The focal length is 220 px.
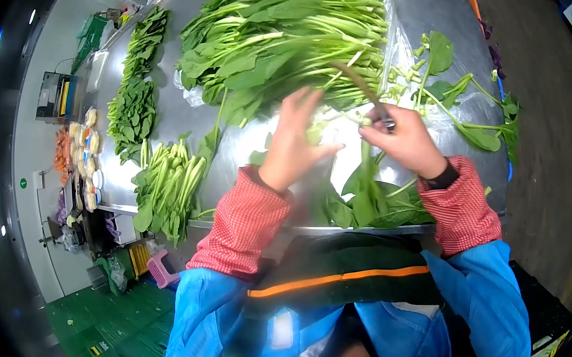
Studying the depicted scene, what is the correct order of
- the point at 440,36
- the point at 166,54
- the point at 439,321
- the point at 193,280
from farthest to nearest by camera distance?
the point at 166,54, the point at 440,36, the point at 193,280, the point at 439,321

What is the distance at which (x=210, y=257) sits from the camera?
31.6 centimetres

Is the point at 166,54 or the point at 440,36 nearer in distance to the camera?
the point at 440,36

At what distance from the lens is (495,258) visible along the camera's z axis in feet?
0.603

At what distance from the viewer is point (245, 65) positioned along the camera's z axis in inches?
14.78

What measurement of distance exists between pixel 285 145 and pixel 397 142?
0.150 metres

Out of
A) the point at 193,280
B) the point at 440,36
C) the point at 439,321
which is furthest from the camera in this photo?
the point at 440,36

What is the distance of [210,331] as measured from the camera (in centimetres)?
18.9

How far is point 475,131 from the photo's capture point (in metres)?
0.360

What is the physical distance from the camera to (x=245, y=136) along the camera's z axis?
59.9 centimetres

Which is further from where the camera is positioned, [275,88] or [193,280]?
[275,88]

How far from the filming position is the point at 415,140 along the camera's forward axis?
9.40 inches

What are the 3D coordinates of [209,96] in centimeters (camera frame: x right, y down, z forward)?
(-22.0, -22.7, 56.8)

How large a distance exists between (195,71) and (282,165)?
0.389 metres

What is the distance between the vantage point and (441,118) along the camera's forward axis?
395 mm

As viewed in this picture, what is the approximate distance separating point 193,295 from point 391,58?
602 millimetres

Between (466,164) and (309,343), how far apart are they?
0.284 metres

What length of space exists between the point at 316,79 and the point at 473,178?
369 millimetres

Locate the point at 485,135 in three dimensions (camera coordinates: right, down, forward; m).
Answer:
(0.444, -0.098, 0.340)

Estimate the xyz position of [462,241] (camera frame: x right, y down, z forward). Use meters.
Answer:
(0.246, 0.091, 0.228)

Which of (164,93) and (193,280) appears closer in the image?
(193,280)

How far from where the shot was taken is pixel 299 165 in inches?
11.88

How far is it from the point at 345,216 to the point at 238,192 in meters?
0.280
